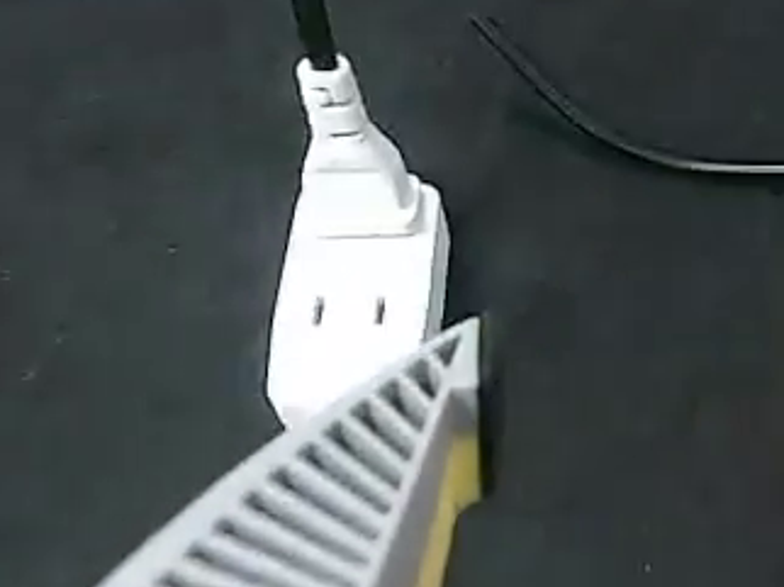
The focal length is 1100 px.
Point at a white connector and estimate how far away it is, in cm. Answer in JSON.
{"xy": [361, 295], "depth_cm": 20.8}
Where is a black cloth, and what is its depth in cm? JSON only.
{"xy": [47, 149], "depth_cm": 25.8}
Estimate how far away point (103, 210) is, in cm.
24.7
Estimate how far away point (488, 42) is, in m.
0.268
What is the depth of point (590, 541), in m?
0.200
